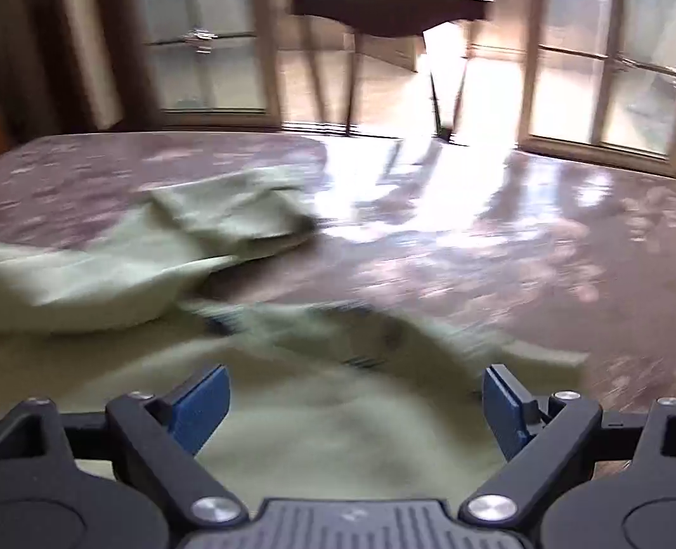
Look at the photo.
Tell me how far into the scene point (356, 15) sits, measured from the camera. Answer in centimeters.
Around 100.4cm.
What depth would a depth sensor at the camera report for point (56, 210), in centimeters?
Somewhere near 46.9cm.
Find the distance between point (356, 333) and the camera. Answer in centimeters.
Close to 27.7cm.
Identify whichever of point (591, 56) and point (416, 121) lies farther from the camera.
point (416, 121)
Which is farther from the spot the photo was taken from, point (540, 454) or point (669, 25)?
Point (669, 25) is further.
Measure point (356, 15) to point (669, 25), straight line. Answer in centimeters.
roughly 157.1cm
